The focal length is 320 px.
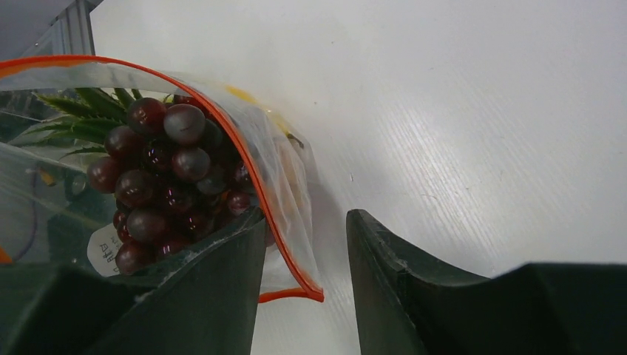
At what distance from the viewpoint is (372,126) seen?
0.303m

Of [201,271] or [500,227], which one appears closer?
[201,271]

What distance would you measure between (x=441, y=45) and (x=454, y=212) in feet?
0.507

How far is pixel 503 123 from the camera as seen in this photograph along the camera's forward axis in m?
0.258

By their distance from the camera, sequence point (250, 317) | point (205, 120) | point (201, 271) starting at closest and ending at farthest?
point (201, 271), point (250, 317), point (205, 120)

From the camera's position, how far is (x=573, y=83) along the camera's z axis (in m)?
0.244

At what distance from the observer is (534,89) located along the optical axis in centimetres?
25.4

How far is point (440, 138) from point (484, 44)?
3.67 inches

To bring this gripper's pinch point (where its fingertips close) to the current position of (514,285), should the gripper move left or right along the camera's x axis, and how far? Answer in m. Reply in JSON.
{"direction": "right", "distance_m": 0.024}

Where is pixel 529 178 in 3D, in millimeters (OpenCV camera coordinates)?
(167, 2, 242)

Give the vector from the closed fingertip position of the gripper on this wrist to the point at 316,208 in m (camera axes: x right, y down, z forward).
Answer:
(0.007, 0.013, 0.158)

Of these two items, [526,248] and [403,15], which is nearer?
[526,248]

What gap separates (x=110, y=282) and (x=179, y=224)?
0.498 feet

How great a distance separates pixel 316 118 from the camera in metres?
0.329

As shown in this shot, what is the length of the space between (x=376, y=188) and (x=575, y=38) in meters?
0.196

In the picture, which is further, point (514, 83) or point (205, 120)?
point (514, 83)

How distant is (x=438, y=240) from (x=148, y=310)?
249 millimetres

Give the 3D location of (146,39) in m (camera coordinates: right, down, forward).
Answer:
(-0.248, -0.206, 0.477)

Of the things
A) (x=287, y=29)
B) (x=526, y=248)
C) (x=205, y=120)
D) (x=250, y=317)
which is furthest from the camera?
(x=287, y=29)

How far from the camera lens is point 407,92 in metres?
0.296

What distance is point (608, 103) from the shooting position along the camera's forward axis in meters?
0.232

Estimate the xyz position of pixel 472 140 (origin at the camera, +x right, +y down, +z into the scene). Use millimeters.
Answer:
(135, -29, 264)

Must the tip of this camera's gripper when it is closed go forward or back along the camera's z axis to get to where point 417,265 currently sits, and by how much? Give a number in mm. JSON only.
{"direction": "back", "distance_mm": 71}

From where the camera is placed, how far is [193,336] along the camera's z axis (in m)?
0.061

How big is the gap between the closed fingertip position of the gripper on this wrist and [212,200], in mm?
67

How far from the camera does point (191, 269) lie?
7.3cm

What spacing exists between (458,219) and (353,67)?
178 mm
